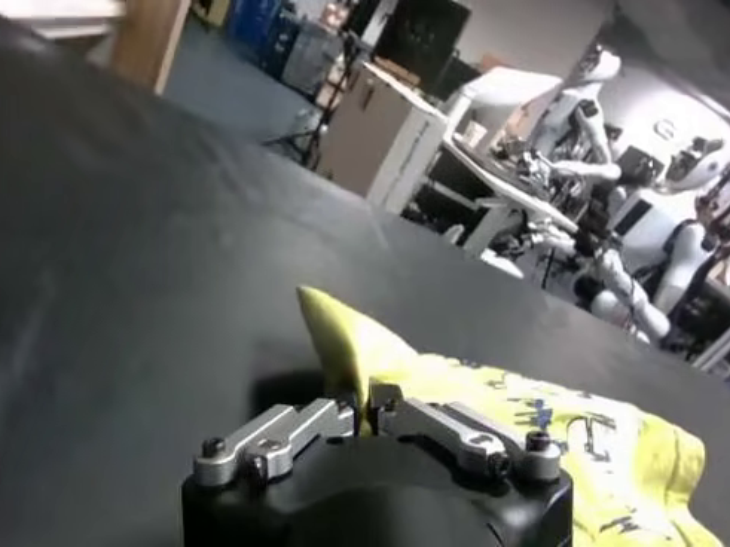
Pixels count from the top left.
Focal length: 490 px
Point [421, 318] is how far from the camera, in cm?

41.6

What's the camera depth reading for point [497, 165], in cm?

168.4

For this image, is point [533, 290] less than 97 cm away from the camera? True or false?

True.

